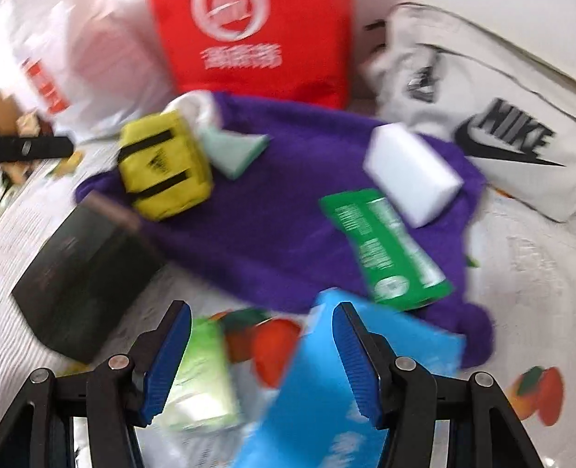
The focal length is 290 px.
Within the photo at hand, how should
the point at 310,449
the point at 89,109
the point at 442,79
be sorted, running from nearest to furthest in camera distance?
1. the point at 310,449
2. the point at 442,79
3. the point at 89,109

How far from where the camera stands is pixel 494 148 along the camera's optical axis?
0.23 m

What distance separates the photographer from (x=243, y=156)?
10.83 inches

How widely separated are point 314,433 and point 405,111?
296 millimetres

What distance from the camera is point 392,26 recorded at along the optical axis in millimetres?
240

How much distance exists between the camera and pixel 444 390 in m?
0.07

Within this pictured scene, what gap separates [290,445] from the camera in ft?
0.34

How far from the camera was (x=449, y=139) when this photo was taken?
0.830 ft

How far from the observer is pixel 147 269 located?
211 mm

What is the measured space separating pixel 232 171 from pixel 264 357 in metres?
0.17

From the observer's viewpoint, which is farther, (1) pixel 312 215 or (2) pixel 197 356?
(1) pixel 312 215

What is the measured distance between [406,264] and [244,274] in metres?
0.11

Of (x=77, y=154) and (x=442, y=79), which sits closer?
(x=442, y=79)

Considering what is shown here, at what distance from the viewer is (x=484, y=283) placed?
0.662 ft

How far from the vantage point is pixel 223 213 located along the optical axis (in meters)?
0.25

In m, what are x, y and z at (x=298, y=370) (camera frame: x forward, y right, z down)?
(0.128, 0.006, 0.067)

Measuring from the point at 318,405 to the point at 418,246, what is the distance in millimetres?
145

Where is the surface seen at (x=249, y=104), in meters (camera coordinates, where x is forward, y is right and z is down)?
(0.318, -0.044, -0.157)

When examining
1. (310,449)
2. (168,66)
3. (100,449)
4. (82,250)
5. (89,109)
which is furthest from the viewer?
(168,66)

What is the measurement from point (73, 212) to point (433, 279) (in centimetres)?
28.7

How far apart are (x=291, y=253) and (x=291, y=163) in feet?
0.35

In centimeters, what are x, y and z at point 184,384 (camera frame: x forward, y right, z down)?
(15.0, -6.2, 9.3)
